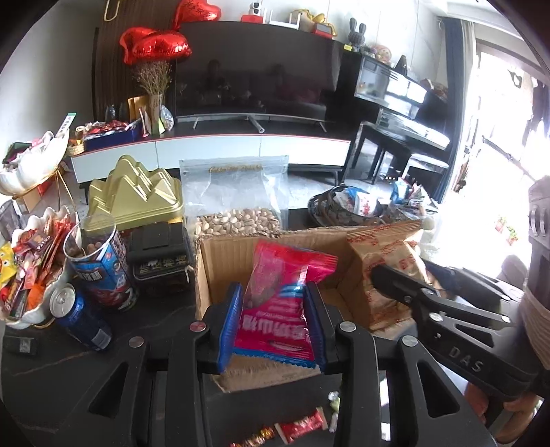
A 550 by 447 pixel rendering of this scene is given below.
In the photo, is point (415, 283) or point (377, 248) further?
point (377, 248)

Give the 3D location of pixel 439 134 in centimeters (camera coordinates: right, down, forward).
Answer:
(155.8, -93.0, 134.5)

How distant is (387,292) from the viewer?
125mm

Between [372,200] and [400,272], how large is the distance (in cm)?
40.6

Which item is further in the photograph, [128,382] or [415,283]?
[415,283]

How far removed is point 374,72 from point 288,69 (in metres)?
0.690

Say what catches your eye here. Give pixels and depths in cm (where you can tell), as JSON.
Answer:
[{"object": "snack bowl", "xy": [24, 275]}, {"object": "biscuit packet", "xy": [385, 254], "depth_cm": 14.3}, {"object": "pink hawthorn snack packet", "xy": [278, 302], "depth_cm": 10.7}, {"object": "open cardboard box", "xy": [227, 254], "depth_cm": 24.4}]

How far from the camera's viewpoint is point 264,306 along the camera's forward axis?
107 millimetres

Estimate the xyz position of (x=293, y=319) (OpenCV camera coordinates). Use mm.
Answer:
(11, 44, 102)

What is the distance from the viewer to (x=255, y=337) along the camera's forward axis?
0.100 metres

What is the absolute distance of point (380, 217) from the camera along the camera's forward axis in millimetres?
467

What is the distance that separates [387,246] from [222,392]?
0.271 meters

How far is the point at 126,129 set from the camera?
2.995 ft

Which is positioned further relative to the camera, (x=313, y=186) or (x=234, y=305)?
(x=313, y=186)

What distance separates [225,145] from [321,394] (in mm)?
1268

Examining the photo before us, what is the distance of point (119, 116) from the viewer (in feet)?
3.384

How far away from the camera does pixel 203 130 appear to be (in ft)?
3.788

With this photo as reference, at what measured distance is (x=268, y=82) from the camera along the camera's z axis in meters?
1.215
